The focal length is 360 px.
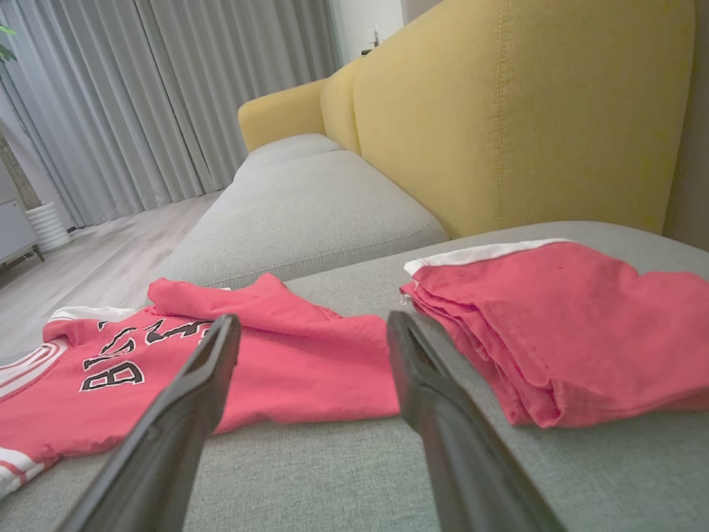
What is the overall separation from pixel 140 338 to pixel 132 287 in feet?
5.03

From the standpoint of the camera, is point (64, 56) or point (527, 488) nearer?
point (527, 488)

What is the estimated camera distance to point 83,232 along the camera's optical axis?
10.259ft

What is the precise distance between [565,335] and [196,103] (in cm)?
370.4

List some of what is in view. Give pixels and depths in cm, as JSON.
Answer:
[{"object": "yellow backrest", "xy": [537, 111], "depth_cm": 53.6}]

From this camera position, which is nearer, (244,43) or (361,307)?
(361,307)

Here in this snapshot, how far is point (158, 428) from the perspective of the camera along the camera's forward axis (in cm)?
6.4

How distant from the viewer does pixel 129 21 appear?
9.534 feet

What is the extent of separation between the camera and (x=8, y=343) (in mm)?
1302

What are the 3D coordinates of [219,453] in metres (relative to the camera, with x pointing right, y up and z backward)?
(-0.082, -0.115, -0.206)

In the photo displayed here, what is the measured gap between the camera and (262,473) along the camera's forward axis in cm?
19.1

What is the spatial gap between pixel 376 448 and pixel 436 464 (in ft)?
0.46

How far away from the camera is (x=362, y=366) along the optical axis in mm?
248

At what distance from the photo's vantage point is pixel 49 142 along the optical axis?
308.3 centimetres

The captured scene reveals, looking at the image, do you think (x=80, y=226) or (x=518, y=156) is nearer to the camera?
(x=518, y=156)

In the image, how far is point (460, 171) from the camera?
649mm

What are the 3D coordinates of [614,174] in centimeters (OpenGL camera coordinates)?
(37.4, 13.1, -58.0)

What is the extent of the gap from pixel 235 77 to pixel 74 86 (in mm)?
1417
